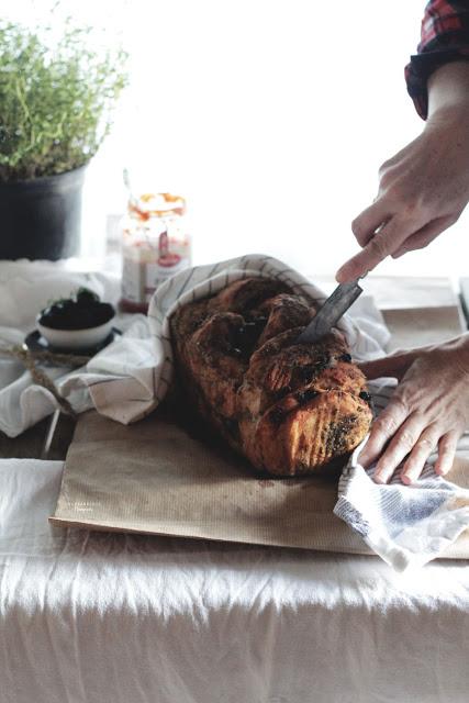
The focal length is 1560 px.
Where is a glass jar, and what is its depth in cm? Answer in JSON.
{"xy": [152, 246], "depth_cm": 179.7}
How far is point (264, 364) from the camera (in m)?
1.42
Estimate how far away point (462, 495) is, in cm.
136.5
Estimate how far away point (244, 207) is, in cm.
215.3
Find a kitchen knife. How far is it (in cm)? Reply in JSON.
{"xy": [331, 312], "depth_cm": 145.4}
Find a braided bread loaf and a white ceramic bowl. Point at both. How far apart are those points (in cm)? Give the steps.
Braided bread loaf: at (270, 379), depth ≈ 140.3 cm
White ceramic bowl: at (76, 336), depth ≈ 167.0 cm
Gap in the image plane ≈ 20.6 cm
Depth gap = 167.0 − 140.3 = 26.7 cm
Distance = √(gap in the image plane² + depth gap²) = √(20.6² + 26.7²) = 33.7 cm
